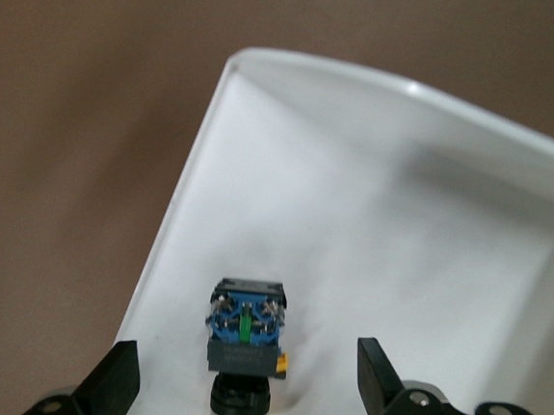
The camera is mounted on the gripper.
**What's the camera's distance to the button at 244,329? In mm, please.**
186 millimeters

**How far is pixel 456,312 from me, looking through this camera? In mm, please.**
208 millimeters

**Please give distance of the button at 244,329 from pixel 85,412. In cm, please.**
8.7 centimeters

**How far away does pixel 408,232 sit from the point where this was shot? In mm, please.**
206 millimeters

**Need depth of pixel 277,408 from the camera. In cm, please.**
21.7 centimeters

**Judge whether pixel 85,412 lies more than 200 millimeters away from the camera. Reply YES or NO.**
NO

